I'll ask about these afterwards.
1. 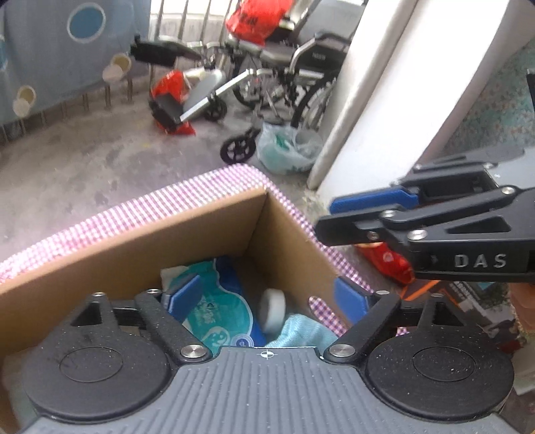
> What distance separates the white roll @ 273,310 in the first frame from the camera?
0.217 metres from the camera.
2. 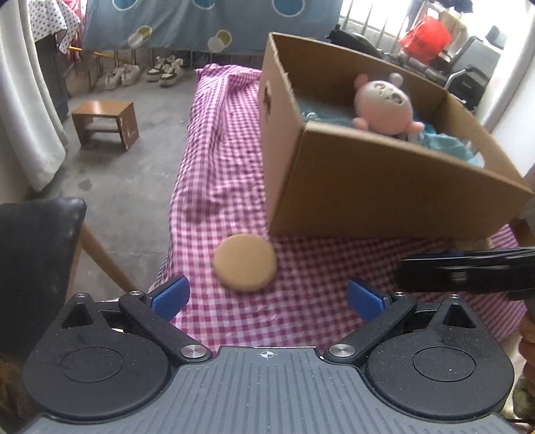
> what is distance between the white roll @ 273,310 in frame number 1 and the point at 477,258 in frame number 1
approx 0.182 metres
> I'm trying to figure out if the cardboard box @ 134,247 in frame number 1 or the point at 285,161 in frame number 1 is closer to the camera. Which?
Closer: the cardboard box @ 134,247 in frame number 1
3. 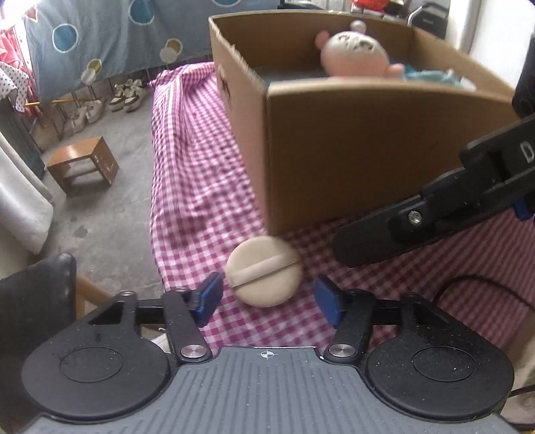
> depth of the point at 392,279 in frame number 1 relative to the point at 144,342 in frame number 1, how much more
About 0.825 metres.
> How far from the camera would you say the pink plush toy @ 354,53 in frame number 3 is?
Somewhere near 0.244 metres.
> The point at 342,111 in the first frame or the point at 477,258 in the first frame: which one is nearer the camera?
Pretty sure it's the point at 477,258 in the first frame.
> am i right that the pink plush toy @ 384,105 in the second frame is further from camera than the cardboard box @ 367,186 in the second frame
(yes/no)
yes
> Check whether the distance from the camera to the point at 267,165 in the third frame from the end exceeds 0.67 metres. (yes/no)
yes
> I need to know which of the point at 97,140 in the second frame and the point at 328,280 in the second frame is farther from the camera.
It would be the point at 97,140 in the second frame.
